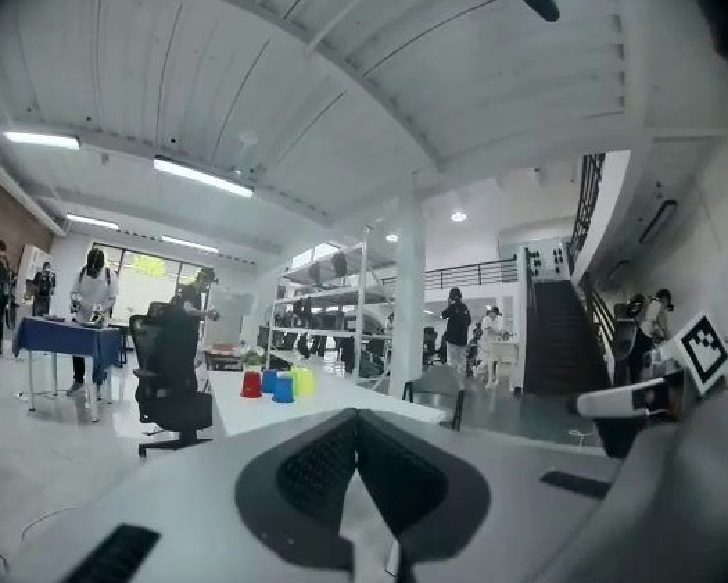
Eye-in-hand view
depth to the point at x=168, y=379:
1.03 m
red cup pixel:
x=250, y=386
distance camera to the point at x=235, y=264:
4.90 m
